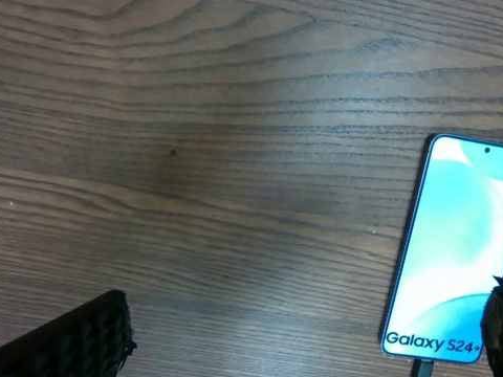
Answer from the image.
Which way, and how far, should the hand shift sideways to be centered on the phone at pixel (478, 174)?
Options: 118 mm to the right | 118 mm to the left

118 mm to the right

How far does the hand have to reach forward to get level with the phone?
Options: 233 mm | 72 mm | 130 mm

130 mm

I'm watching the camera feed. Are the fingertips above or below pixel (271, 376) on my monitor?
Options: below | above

above

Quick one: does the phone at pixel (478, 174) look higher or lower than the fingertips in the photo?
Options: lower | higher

higher

